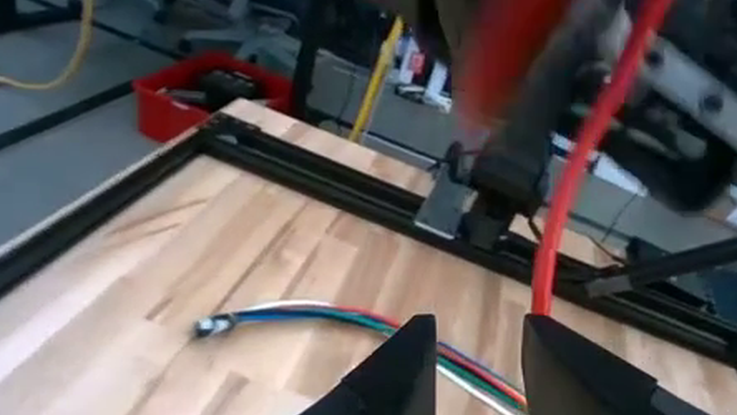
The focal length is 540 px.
<question>Which is at a greater distance from the camera, pixel (483, 163) or pixel (319, 97)?</question>
<answer>pixel (319, 97)</answer>
<question>How far off is pixel (271, 4) from whoever took this picture?</question>
<answer>2.99m</answer>
<question>What's the z-distance of pixel (188, 108) from the camera?</question>
<answer>2.23m</answer>
<question>which is nearer, pixel (284, 88) or pixel (319, 276)</question>
<answer>pixel (319, 276)</answer>
<question>Find the distance between pixel (153, 90) and the camera.</question>
<answer>2.34m</answer>
<question>How far apart, point to point, are pixel (271, 4) and pixel (188, 108)?</question>
<answer>1.04m</answer>
